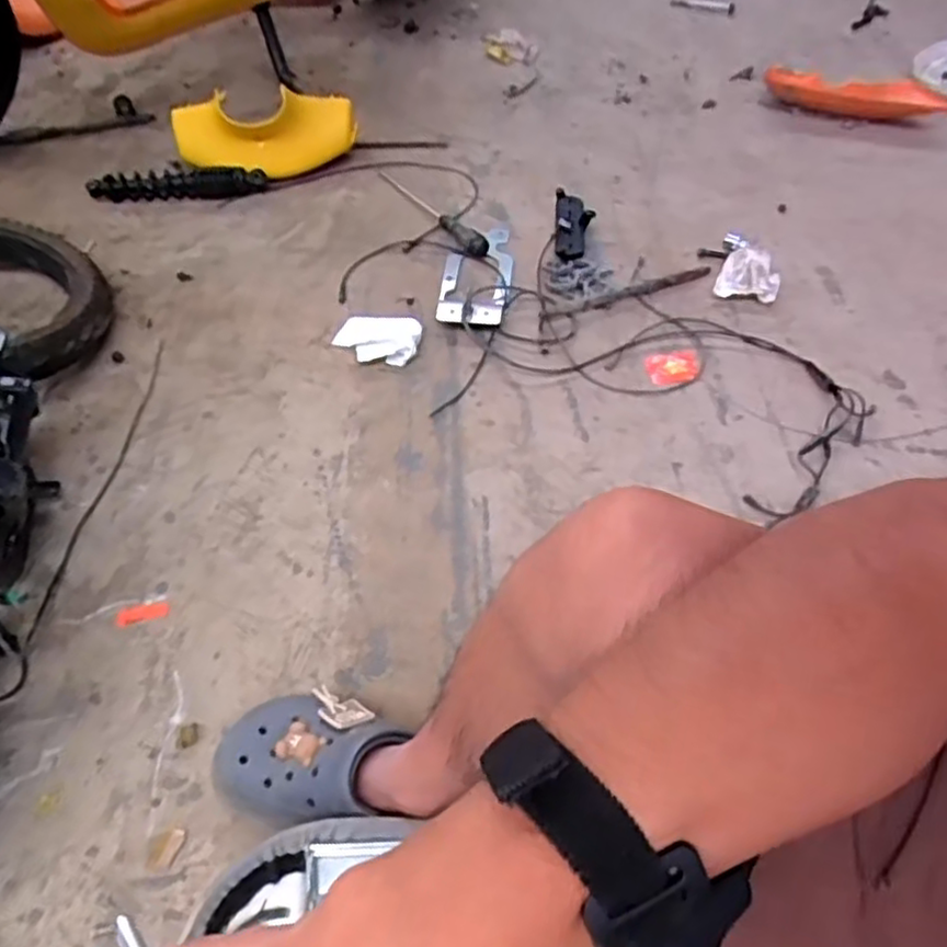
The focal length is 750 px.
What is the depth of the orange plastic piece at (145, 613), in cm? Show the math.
Edges: (115, 619), (169, 607)
Physical span ≈ 5.8 cm
Apparent span = √((169 - 115)² + (619 - 607)²) = 55 px
Depth = focal length · physical span / apparent span = 750 · 5.8 / 55 = 79.1 cm
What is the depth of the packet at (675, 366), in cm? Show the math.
Edges: (645, 371), (700, 363)
Physical span ≈ 7.8 cm
Apparent span = √((700 - 645)² + (371 - 363)²) = 56 px
Depth = focal length · physical span / apparent span = 750 · 7.8 / 56 = 104.5 cm
